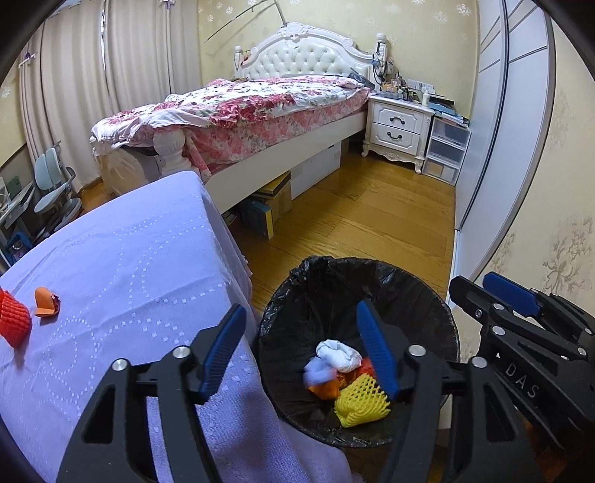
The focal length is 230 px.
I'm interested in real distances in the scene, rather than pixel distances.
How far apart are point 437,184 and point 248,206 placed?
1.445m

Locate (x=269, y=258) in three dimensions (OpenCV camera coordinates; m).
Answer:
(-0.130, 0.034, 0.984)

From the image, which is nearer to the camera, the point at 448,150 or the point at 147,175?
the point at 147,175

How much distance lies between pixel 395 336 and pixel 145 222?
27.5 cm

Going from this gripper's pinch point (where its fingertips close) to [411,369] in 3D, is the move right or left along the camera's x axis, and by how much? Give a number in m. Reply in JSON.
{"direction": "right", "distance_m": 0.040}

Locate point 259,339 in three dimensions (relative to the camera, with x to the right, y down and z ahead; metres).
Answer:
(-0.049, 0.111, 0.266)

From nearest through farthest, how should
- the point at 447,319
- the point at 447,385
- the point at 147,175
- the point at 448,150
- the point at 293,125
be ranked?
the point at 447,385 → the point at 447,319 → the point at 147,175 → the point at 293,125 → the point at 448,150

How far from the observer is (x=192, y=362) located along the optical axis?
0.225 ft

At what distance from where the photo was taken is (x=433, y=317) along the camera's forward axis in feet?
0.925

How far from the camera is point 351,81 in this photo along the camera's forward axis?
1267 mm

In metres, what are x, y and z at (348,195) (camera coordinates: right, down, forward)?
(0.303, -0.336, 1.347)

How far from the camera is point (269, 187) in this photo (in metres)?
0.998

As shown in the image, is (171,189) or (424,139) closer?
(171,189)

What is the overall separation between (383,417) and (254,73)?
10.148 feet

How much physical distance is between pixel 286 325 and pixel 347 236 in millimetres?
836

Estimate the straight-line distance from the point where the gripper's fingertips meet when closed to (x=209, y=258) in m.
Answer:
0.098

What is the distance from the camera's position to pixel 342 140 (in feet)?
5.041

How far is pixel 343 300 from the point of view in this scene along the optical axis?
360mm

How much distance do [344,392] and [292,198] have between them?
1.138 m

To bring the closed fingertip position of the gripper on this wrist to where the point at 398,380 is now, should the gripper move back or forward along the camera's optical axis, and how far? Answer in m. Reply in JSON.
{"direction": "back", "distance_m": 0.069}

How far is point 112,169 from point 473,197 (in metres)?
2.269

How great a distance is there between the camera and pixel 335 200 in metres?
1.305

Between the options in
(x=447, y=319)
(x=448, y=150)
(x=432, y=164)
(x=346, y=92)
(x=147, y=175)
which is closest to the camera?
(x=447, y=319)

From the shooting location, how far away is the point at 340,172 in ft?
5.146

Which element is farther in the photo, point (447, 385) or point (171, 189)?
point (171, 189)

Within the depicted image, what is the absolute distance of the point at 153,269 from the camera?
0.576ft

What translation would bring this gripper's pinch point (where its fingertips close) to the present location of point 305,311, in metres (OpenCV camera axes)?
(0.010, 0.054, 0.195)
